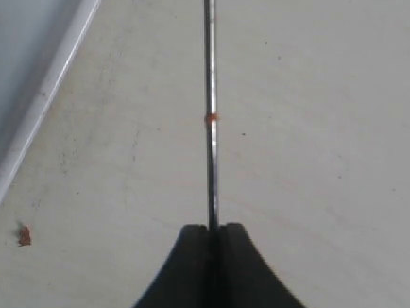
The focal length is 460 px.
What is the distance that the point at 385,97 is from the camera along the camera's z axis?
0.185 meters

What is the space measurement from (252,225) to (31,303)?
0.100m

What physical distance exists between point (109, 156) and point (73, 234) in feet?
0.120

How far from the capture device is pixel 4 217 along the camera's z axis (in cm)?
20.4

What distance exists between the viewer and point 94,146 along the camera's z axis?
0.653ft

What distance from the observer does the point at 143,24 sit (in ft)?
0.642

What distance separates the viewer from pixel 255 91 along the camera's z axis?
0.625 ft

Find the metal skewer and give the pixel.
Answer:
(209,63)

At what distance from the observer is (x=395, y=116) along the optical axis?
18.4 cm

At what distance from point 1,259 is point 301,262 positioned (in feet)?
0.417

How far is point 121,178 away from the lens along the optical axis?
0.198 meters

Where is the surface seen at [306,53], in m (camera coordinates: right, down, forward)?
(0.041, -0.041, 0.188)

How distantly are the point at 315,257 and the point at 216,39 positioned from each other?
0.097 metres

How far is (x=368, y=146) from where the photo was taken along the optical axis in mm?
186

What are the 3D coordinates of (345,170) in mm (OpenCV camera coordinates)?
(56, 7, 187)
